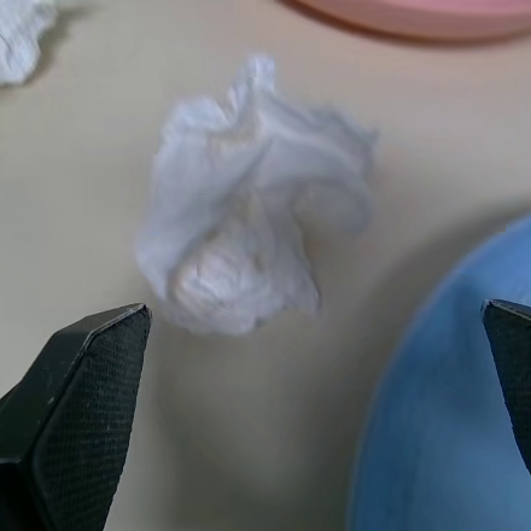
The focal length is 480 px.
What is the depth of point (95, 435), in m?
0.072
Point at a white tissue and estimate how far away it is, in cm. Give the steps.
Position in the image: (254, 165)
Opposite edges: (178, 324), (304, 108)
Apparent size = sqrt((304 - 178)^2 + (324 - 108)^2) = 250 px
Real size ≈ 6.4 cm
Distance from the camera = focal length * real size / apparent size = 480 * 6.4 / 250 = 12.3 cm
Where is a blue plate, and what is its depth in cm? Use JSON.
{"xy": [447, 507], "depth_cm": 10.5}
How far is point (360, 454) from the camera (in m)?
0.111
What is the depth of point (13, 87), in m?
0.157
